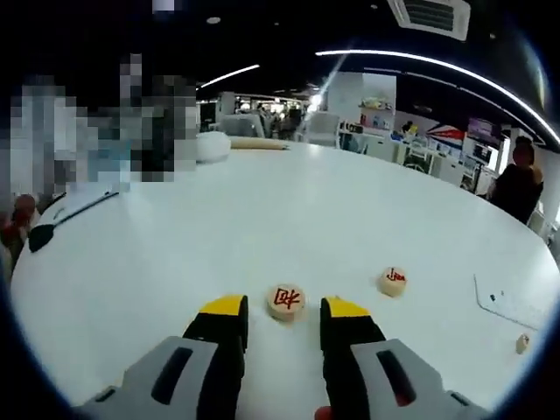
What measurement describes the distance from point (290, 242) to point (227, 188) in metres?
0.183

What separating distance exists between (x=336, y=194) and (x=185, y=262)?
0.253 meters

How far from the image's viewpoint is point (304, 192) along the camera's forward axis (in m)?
0.314

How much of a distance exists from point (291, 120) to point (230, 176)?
435.6 centimetres

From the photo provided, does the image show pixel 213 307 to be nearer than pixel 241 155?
Yes

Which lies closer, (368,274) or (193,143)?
(368,274)

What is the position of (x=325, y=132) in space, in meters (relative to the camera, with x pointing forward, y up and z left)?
(2.174, 1.018, -0.537)

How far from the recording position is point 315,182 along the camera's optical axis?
1.182 feet

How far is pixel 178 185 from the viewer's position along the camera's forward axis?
1.100 ft

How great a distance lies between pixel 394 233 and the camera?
0.209m

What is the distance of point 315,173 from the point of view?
40.9 centimetres

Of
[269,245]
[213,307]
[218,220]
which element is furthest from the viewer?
[218,220]

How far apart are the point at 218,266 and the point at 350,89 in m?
4.705

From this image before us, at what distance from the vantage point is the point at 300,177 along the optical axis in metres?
0.383

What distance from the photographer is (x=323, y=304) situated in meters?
0.111

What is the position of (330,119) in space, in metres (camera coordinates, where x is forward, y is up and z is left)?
(2.110, 1.189, -0.605)

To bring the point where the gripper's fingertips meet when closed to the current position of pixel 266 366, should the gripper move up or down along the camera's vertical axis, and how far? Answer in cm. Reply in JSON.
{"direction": "down", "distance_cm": 3.8}

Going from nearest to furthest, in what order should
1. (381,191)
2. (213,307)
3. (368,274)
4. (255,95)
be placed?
(213,307) → (368,274) → (381,191) → (255,95)

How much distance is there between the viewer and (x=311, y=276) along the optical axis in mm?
152

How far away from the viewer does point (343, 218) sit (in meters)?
0.240

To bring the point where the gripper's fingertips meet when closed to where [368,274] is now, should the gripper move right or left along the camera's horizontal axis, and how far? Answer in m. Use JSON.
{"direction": "right", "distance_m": 0.068}

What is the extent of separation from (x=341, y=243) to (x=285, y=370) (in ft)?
0.465

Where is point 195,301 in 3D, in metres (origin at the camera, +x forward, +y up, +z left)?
(0.121, -0.070, 0.068)

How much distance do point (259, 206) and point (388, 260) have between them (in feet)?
0.600

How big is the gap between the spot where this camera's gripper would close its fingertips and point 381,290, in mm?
76

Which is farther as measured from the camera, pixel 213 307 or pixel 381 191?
pixel 381 191

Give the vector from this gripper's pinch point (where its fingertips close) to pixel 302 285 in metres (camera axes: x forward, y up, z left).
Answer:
(0.016, -0.005, -0.004)
